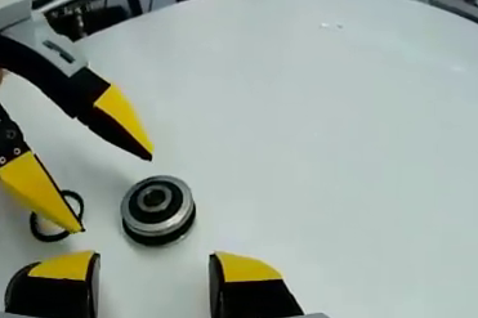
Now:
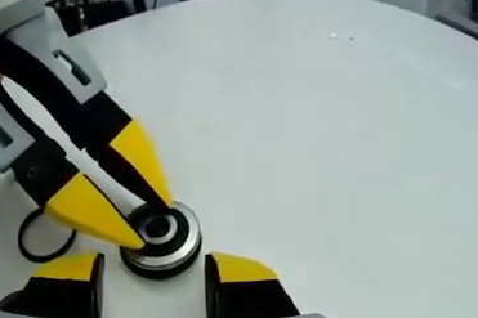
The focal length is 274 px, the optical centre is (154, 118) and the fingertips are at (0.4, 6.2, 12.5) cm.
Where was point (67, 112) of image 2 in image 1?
[57, 86]
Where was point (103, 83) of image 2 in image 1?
[85, 61]
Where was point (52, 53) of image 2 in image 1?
[42, 43]
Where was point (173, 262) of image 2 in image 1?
[168, 227]
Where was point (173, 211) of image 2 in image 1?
[168, 184]
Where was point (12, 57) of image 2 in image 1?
[6, 50]
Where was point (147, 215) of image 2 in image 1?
[145, 188]
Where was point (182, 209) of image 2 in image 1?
[176, 182]
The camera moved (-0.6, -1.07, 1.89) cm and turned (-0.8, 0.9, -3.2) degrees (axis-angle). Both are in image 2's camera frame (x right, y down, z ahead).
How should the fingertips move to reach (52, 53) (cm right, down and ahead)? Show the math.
In image 1: (42, 43)
Lens distortion: too large to triangulate
Depth by eye ≈ 13.6 cm
Right of the camera ≈ -5.5 cm
Down from the camera ≈ -3.5 cm
From the fingertips = (right, down, depth) - fingertips = (-5.5, -3.5, 13.6) - (0.4, 6.2, 12.5) = (-5.9, -9.7, 1.1) cm
If I closed now, would that point be between the fingertips? no
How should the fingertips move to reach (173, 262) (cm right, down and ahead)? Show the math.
In image 1: (168, 227)
Lens distortion: too large to triangulate
Depth by eye ≈ 11.5 cm
Right of the camera ≈ 0.9 cm
Down from the camera ≈ 6.7 cm
From the fingertips = (right, down, depth) - fingertips = (0.9, 6.7, 11.5) - (0.4, 6.2, 12.5) = (0.5, 0.5, -1.0) cm
If I closed now, would that point be between the fingertips? yes
